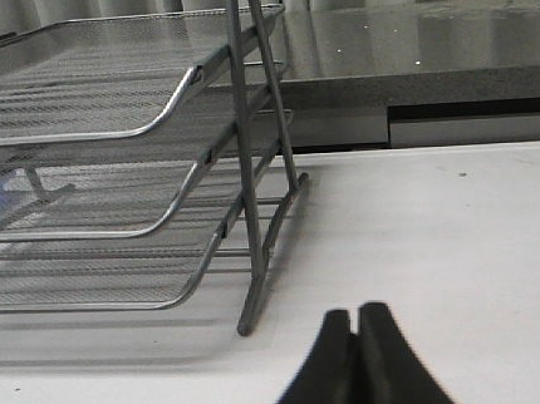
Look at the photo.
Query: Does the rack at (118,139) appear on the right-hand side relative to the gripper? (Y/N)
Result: N.
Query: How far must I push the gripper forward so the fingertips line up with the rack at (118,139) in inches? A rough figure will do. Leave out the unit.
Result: 10
